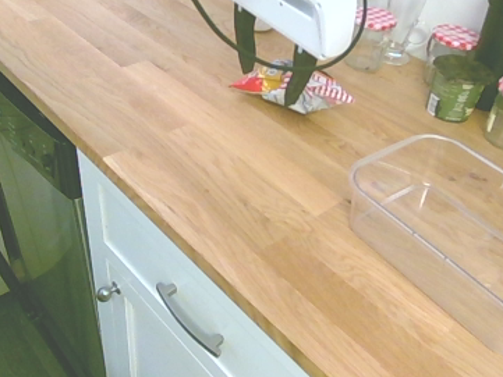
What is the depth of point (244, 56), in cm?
69.4
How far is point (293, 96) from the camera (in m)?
0.655
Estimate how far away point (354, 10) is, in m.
0.555
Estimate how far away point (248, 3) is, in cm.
63.2
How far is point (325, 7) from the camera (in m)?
0.530
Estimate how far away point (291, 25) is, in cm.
58.7
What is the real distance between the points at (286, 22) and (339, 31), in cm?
6.8
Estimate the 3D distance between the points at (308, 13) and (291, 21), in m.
0.027
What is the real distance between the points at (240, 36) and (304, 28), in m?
0.133
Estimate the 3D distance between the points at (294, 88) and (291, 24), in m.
0.084
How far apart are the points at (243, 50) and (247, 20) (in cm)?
4.4
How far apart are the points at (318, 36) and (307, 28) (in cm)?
1.8
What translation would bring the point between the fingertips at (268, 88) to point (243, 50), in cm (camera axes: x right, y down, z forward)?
-3.2, -4.7, -0.7
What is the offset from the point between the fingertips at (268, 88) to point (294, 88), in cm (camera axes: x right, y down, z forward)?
3.0, 0.7, -5.6
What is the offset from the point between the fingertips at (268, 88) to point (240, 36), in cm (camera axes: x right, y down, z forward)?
-3.5, -6.3, -1.4
